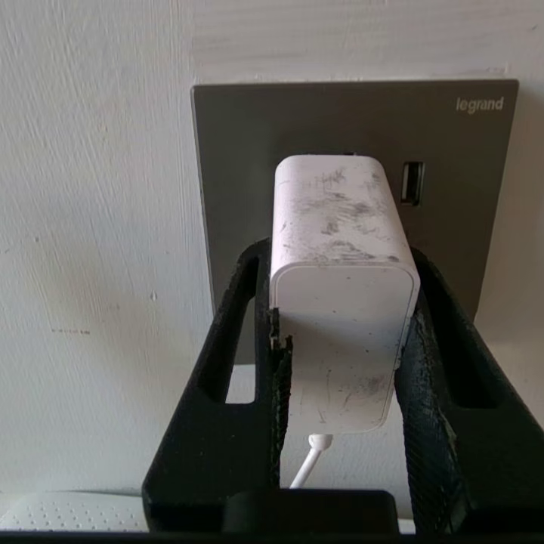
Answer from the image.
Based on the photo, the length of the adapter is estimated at 3 inches.
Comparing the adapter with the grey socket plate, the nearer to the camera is the adapter.
